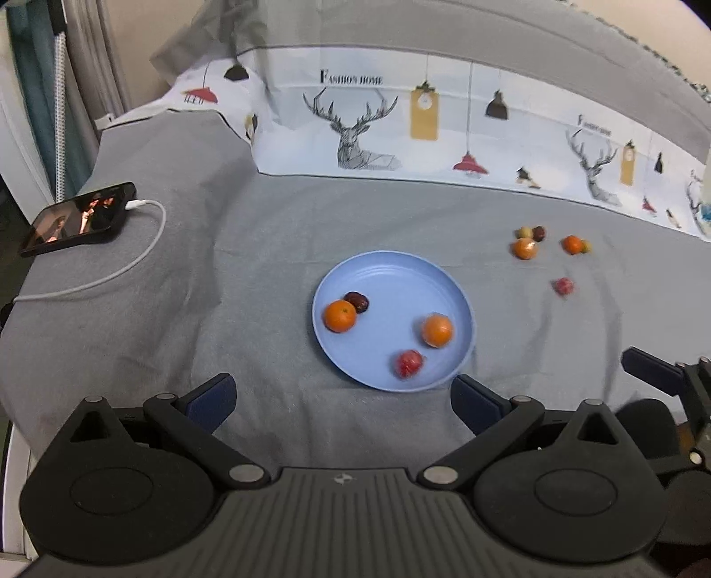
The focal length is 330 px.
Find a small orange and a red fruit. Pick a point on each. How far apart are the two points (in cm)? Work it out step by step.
Small orange: at (339, 315), depth: about 38.1 cm
Red fruit: at (408, 362), depth: about 35.4 cm
Difference across the image: about 9.1 cm
Depth difference = 38.1 - 35.4 = 2.7 cm
Distance = sqrt(difference across the image^2 + depth difference^2) = sqrt(9.1^2 + 2.7^2) = 9.5 cm
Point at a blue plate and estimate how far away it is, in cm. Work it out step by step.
Pixel: (403, 287)
Edge pixels: (325, 276), (461, 366)
Apparent size = sqrt((461 - 325)^2 + (366 - 276)^2) = 163 px
True size: about 20.0 cm
Distance = focal length * true size / apparent size = 330 * 20.0 / 163 = 40.5 cm
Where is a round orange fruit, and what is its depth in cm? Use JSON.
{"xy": [573, 245], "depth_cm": 49.7}
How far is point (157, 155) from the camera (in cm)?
33.8
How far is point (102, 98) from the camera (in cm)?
59.5
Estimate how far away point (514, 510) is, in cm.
4.5
